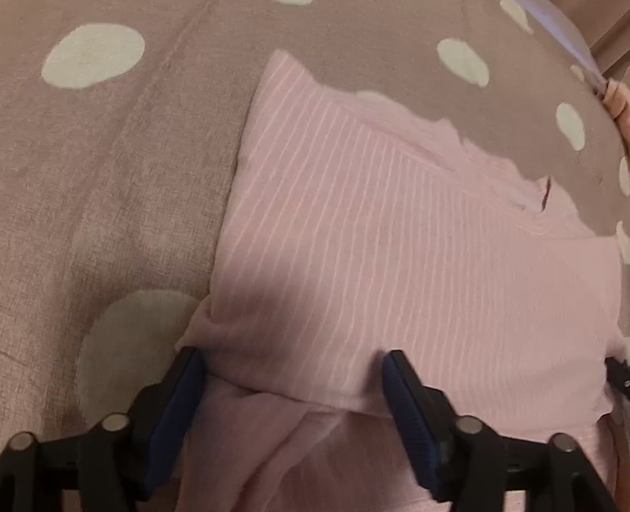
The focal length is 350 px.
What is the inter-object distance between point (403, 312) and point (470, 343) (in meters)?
0.043

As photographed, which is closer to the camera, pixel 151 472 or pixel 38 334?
pixel 151 472

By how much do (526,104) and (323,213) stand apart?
0.343 meters

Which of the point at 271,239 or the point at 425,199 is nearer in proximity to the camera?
the point at 271,239

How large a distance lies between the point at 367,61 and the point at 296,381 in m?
0.235

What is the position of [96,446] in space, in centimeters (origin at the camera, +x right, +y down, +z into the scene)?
(-4.9, 4.3, 5.8)

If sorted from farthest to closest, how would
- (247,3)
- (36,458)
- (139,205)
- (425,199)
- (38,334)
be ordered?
(247,3)
(425,199)
(139,205)
(38,334)
(36,458)

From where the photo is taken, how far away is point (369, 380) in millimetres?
120

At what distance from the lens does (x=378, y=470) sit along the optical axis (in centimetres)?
11.0

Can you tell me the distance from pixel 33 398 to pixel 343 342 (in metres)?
0.116

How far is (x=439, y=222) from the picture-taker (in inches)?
7.11

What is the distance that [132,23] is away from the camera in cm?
17.2

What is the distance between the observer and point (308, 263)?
0.432 feet

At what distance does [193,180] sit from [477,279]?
0.150m

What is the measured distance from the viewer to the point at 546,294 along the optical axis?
19.4cm

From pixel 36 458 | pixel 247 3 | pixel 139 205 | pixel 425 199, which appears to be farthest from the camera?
pixel 247 3

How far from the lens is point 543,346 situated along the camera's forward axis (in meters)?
0.173

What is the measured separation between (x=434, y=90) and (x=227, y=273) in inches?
9.49

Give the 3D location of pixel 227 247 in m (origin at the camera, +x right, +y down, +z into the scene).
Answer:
(-0.032, -0.003, 0.123)

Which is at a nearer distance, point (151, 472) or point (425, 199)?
point (151, 472)

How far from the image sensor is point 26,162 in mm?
114

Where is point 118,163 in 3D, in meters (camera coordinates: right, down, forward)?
(-0.086, -0.041, 0.130)

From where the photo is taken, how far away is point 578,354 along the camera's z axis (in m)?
0.184
